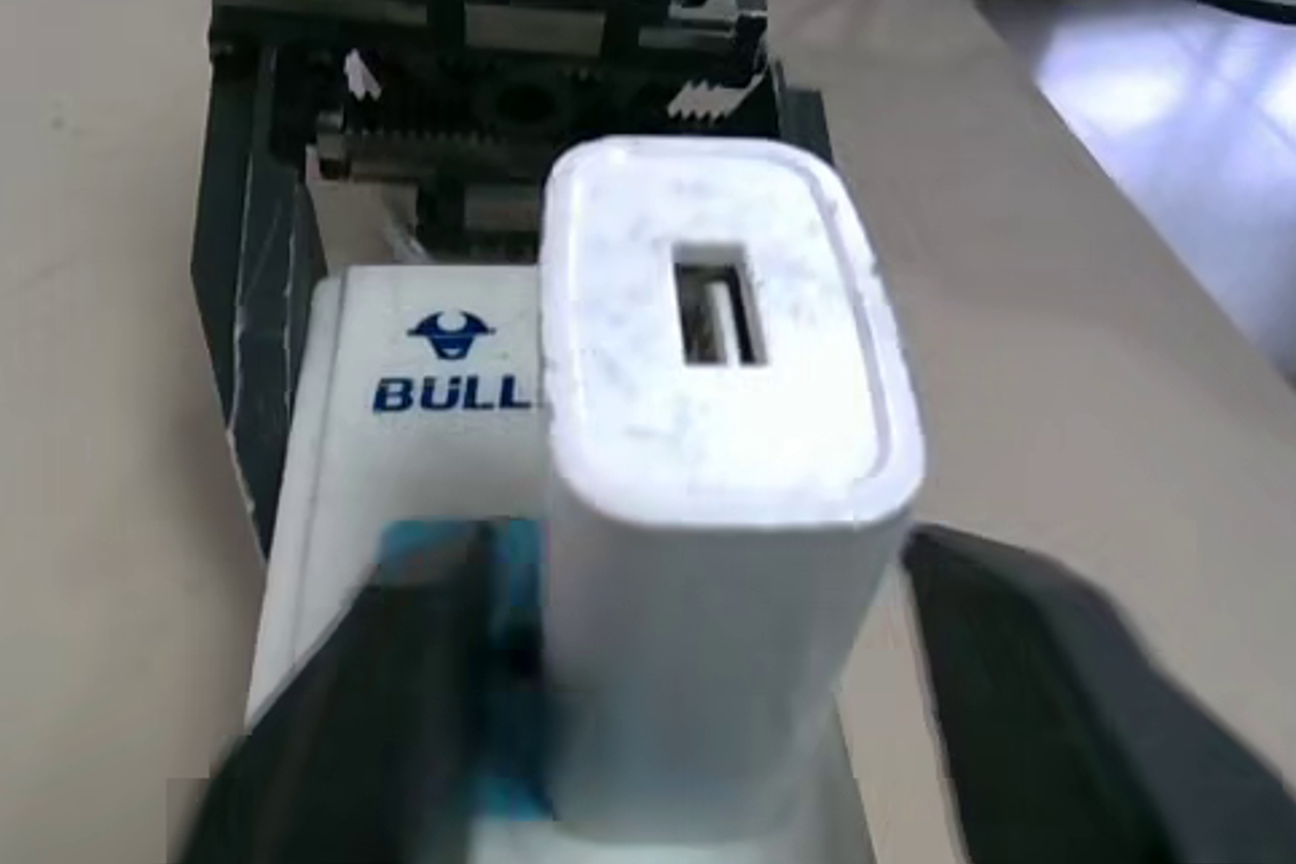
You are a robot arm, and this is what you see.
Work out how far the white charger is from the camera's viewpoint. Tell me briefly. Answer: 7.2 centimeters.
For my lab report, what is the width of the white charger? Tell me briefly. Answer: Around 2.5 centimeters, I'd say.
Need the white charger's length. Tell me briefly. Answer: Estimated 6.1 centimeters.
